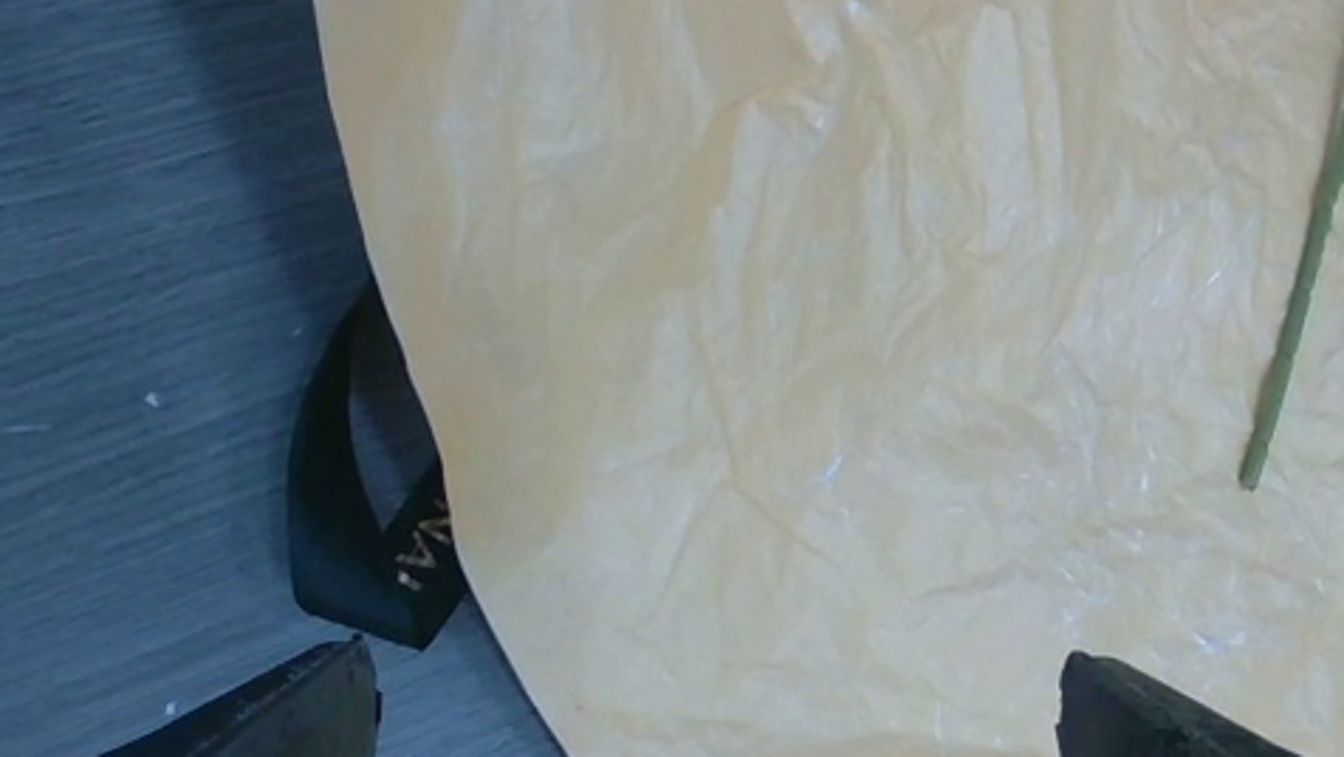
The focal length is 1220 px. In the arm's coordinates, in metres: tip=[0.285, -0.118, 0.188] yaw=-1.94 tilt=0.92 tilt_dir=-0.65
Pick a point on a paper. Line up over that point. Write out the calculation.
Paper: pixel (837, 114)
Spot straight below the gripper: (511, 591)
Gap right in the image ~ 0.085 m
Gap up in the image ~ 0.120 m
Image right, in the arm's axes = (cos(yaw), sin(yaw)) = (cos(-1.94), sin(-1.94)) = (-0.361, -0.933)
Image up, in the arm's axes = (-sin(yaw), cos(yaw)) = (0.933, -0.361)
Move = gap right * image right + gap up * image up = 0.085 * (-0.361, -0.933) + 0.120 * (0.933, -0.361) = (0.081, -0.123) m
Target = tip + move = (0.285, -0.118) + (0.081, -0.123) = (0.366, -0.241) m
Distance to move = sqrt(0.081**2 + (-0.123)**2) = 0.147 m
Lined up to begin with (within 0.02 m)? 0.147 >= 0.02, so no
